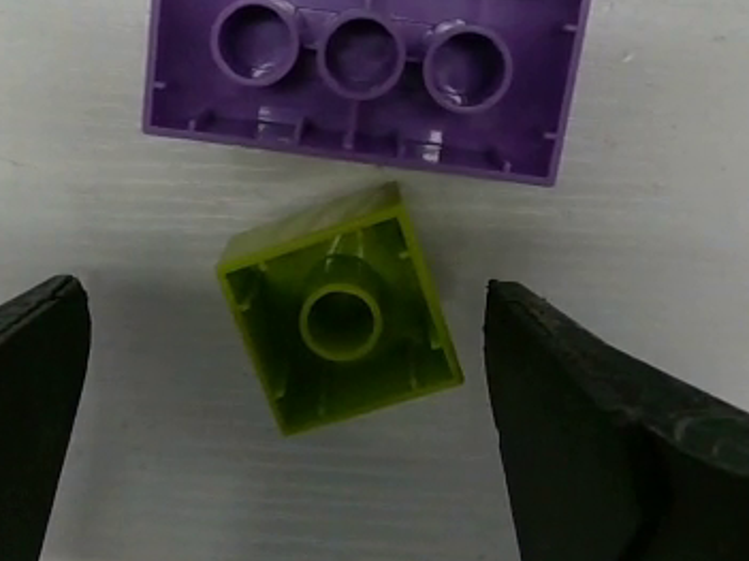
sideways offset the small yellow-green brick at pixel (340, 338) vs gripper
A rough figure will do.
Right: 0.01m.
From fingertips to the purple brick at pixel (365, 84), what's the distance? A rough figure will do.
About 0.04m.
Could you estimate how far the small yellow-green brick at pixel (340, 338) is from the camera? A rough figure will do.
About 0.14m.
